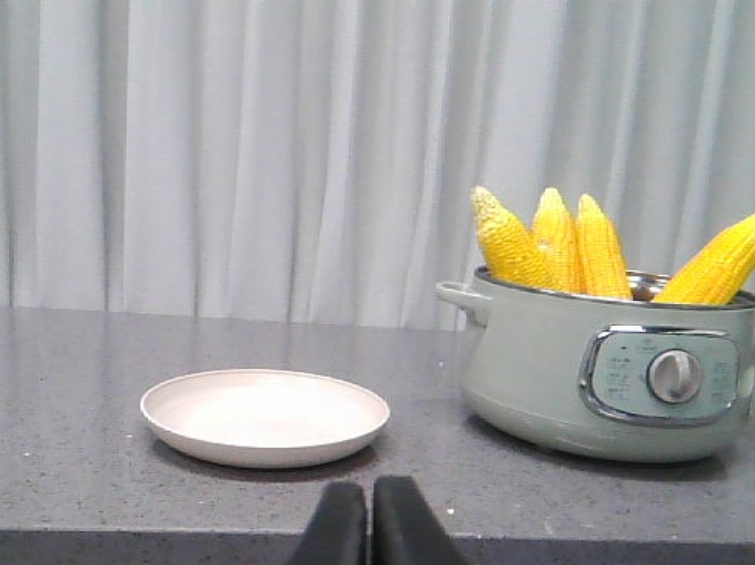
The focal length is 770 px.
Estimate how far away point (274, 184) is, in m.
1.013
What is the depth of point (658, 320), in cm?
54.8
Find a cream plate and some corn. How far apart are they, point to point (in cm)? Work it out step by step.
Cream plate: at (247, 417), depth ≈ 62.2 cm
Corn: at (720, 269), depth ≈ 63.6 cm
Gap across the image ≈ 40.5 cm
Depth gap = 63.6 − 62.2 = 1.4 cm
Straight-line distance = √(gap across the image² + depth gap²) = √(40.5² + 1.4²) = 40.5 cm
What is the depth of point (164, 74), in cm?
96.4
